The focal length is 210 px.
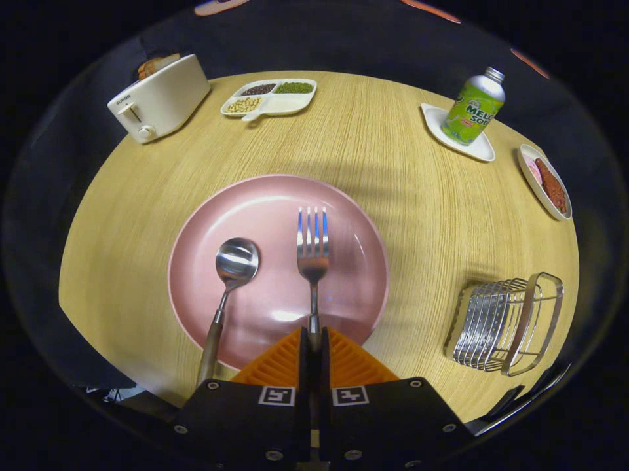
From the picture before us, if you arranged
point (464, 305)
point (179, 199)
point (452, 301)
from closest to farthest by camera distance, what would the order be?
point (464, 305) < point (452, 301) < point (179, 199)

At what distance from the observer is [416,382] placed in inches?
2.36

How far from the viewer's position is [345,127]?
0.963ft

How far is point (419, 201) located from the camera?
23.9 cm

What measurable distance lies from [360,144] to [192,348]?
37.1cm

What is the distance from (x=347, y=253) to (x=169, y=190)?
265 millimetres

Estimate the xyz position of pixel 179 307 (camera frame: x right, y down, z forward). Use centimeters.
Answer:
(-13.4, 8.0, 17.0)

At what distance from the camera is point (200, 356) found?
0.179 meters

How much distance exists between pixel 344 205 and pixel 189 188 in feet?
0.689

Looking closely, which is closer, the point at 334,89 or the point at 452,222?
the point at 452,222

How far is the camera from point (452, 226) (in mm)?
225

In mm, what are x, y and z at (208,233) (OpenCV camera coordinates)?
(-115, -3, 214)

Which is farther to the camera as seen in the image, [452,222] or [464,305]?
[452,222]

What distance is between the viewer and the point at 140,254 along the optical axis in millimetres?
221

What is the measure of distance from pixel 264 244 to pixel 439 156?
29.0 centimetres

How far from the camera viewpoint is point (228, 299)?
0.194m

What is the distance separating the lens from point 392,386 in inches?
2.37
